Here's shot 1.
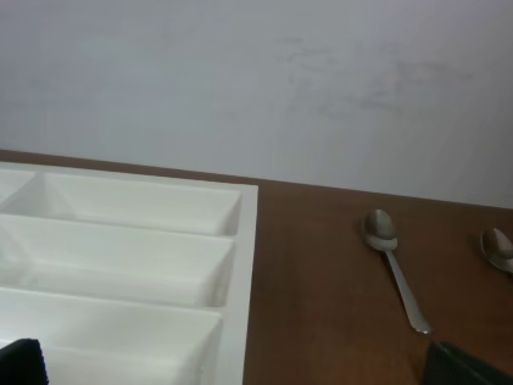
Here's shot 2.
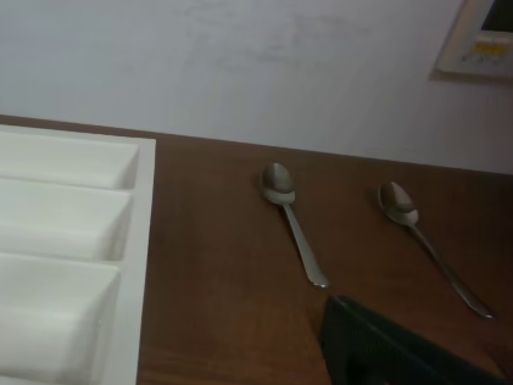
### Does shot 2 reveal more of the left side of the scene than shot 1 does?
no

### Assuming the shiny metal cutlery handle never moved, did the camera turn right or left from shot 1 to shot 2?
right

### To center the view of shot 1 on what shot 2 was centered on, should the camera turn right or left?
right

